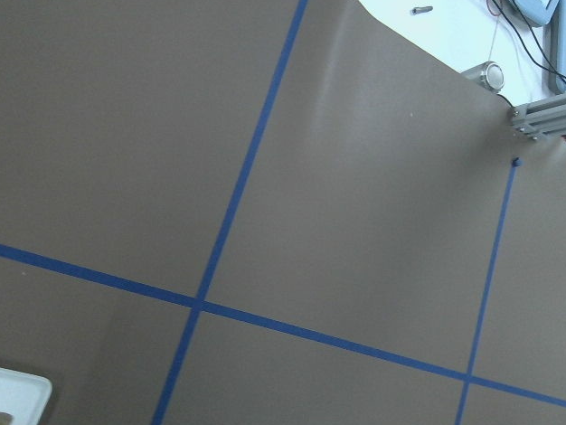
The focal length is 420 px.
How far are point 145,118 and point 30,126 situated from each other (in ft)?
0.326

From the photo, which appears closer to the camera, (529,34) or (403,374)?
(403,374)

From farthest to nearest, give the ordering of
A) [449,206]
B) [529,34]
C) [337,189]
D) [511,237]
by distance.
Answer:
[529,34], [511,237], [449,206], [337,189]

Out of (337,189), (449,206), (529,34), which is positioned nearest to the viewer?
(337,189)

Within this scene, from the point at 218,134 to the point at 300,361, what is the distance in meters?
0.268

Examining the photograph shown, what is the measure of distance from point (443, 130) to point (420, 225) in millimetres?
137

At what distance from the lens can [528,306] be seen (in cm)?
64.2

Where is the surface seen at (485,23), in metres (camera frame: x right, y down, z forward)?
(0.371, -0.346, 0.771)

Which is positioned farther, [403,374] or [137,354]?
[403,374]

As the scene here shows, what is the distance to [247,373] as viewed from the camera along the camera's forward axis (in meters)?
0.448

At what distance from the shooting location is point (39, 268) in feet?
1.215

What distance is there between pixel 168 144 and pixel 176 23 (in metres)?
0.125

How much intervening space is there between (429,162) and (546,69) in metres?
0.448

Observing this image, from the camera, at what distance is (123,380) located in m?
0.396

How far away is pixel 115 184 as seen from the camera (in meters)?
0.399

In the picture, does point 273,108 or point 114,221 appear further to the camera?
point 273,108

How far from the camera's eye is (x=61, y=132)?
38.1cm

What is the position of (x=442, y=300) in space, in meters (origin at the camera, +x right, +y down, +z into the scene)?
(0.216, 0.119, 0.569)

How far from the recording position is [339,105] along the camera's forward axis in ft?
1.670

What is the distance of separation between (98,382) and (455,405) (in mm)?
458

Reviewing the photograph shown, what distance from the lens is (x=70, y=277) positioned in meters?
0.380

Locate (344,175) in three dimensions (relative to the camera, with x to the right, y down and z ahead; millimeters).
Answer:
(75, -44, 509)

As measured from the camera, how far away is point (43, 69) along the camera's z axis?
0.377 metres
